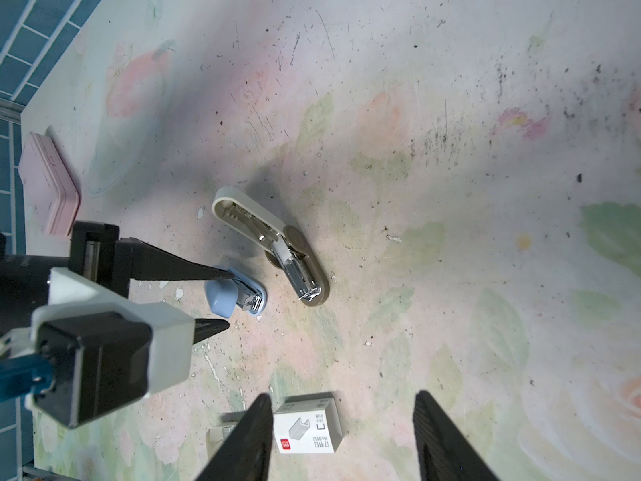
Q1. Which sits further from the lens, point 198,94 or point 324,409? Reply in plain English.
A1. Looking at point 324,409 and point 198,94, the one further back is point 198,94.

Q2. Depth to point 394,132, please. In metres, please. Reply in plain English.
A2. From the viewpoint of this photo, point 394,132 is 0.207m away.

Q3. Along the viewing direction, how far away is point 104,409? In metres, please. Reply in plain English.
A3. The camera is separated from point 104,409 by 0.100m.

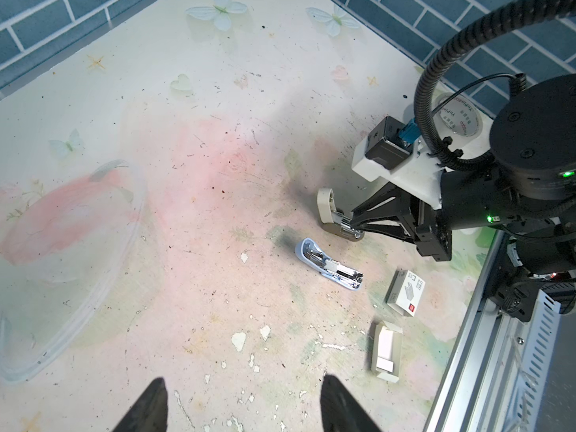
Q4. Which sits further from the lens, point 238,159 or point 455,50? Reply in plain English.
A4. Looking at point 455,50 and point 238,159, the one further back is point 238,159.

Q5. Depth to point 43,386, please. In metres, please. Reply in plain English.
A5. From the viewpoint of this photo, point 43,386 is 0.234m away.

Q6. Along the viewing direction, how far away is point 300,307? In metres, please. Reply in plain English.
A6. The camera is separated from point 300,307 by 0.358m.

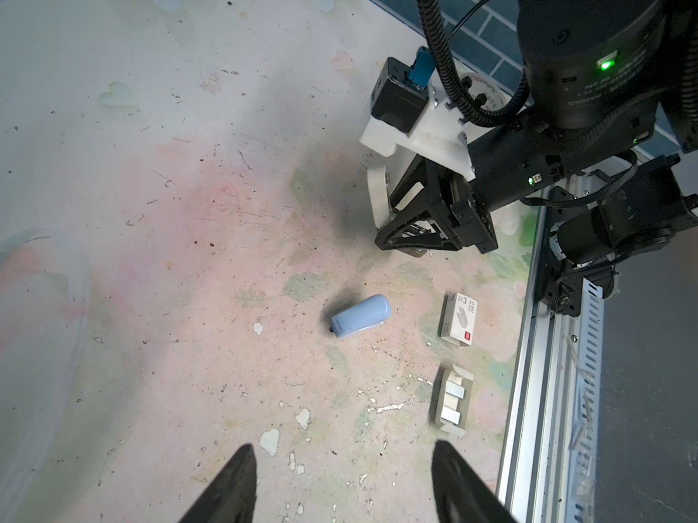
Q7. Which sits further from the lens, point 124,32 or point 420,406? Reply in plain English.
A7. Looking at point 420,406 and point 124,32, the one further back is point 124,32.

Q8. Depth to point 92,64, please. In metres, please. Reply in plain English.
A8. From the viewpoint of this photo, point 92,64 is 0.340m away.

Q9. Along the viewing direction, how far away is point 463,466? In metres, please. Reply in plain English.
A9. The camera is separated from point 463,466 by 0.077m.

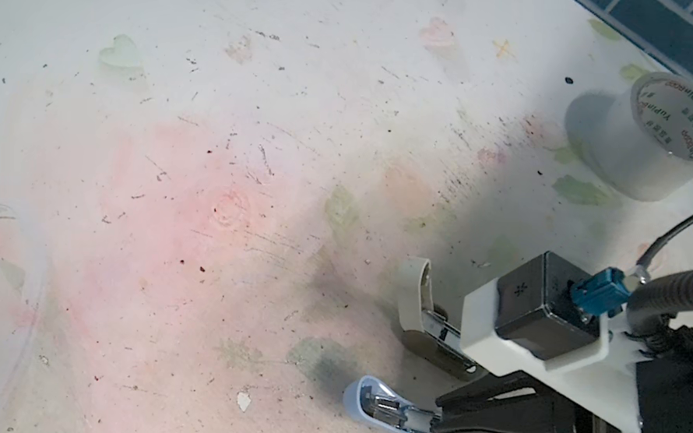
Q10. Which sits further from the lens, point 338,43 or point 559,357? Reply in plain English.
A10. Looking at point 559,357 and point 338,43, the one further back is point 338,43.

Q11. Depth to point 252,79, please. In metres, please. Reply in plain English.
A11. From the viewpoint of this photo, point 252,79 is 0.481m away.

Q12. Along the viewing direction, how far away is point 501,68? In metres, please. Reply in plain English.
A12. The camera is separated from point 501,68 by 0.585m.

